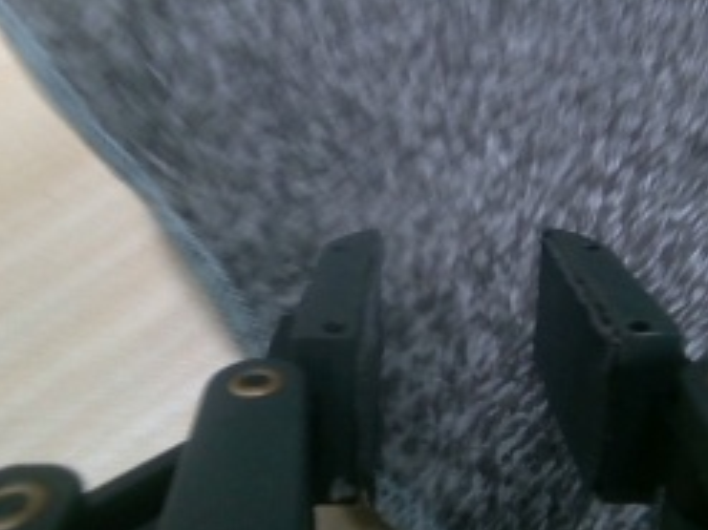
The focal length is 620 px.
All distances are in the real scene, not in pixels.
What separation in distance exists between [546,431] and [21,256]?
0.325 ft

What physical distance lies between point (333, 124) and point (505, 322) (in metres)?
0.05

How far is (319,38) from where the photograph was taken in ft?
0.43

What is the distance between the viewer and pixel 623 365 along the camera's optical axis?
0.07 m

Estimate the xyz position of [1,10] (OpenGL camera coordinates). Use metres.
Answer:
(-0.073, 0.053, -0.134)

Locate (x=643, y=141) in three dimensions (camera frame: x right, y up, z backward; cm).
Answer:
(6.3, 2.7, -12.9)

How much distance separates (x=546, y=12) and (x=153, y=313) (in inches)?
4.42

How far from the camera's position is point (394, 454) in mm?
92

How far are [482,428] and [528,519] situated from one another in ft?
0.05

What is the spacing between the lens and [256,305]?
0.327ft

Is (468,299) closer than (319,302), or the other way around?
(319,302)

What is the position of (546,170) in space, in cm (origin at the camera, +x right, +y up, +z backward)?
(3.8, 1.9, -12.0)

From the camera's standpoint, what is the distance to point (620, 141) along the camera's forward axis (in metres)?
0.13

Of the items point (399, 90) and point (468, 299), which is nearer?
point (468, 299)

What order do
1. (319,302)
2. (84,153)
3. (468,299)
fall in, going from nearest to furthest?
(319,302) → (468,299) → (84,153)

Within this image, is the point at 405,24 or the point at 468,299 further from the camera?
the point at 405,24

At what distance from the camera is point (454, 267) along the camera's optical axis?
0.10 m

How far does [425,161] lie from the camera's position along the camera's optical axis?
117 millimetres

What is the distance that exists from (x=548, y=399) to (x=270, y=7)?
0.324 feet

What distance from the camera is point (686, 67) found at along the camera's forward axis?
0.474 feet

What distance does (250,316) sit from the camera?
0.326ft

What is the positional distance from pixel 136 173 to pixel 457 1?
0.273 feet

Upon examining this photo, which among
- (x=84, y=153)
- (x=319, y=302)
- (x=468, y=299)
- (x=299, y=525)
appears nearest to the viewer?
(x=299, y=525)
